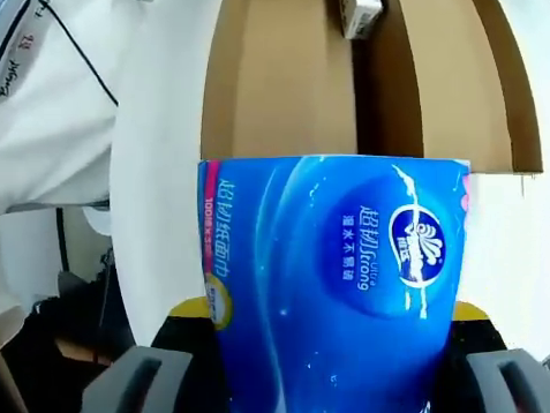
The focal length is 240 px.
Operator: The blue tissue pack at (330, 297) vs the open shoe box at (277, 59), which is nearer the lens? Reply in plain English.
Robot: Closer: the blue tissue pack
Operator: What's the range from the camera to the spot at (140, 158)? Reply in plain English.
Robot: It's 24.9cm away.
Operator: Checking: how far is the open shoe box at (277, 59) from the blue tissue pack at (330, 297)? Reply in plain English.
Robot: My estimate is 24.9cm.
Operator: Is the spot at (472, 61) nearer to the camera than the spot at (373, 201), or the other way round? Reply in plain English.
Robot: Going with the spot at (373, 201).
Operator: In the actual world, the spot at (331, 278) is how far from the spot at (303, 278)? Reply in plain English.
Robot: It comes to 0.7cm.
Operator: Which object has the greater depth, the spot at (458, 316) or the spot at (165, 256)? Reply in plain English.
Robot: The spot at (165, 256) sits farther back.
Operator: Let me check the distance from the spot at (165, 256) to the spot at (373, 201). Reply in plain English.
Robot: The distance is about 25.1cm.
Operator: Estimate the camera's range to the spot at (331, 278). Reply in plain English.
Robot: Somewhere near 6.1cm.
